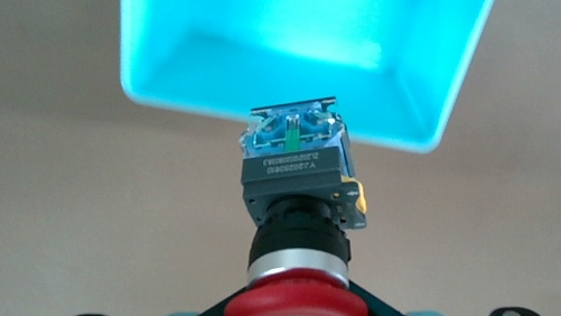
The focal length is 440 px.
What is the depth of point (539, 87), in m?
0.27
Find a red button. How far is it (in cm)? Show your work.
Pixel: (300, 310)
Endpoints: (225, 310), (367, 310)
Size in pixels = 367 - 225 = 142 px
Real size: about 3.6 cm
Distance = focal length * real size / size in pixels = 440 * 3.6 / 142 = 11.2 cm
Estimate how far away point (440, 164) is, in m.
0.30
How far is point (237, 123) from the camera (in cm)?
27.6
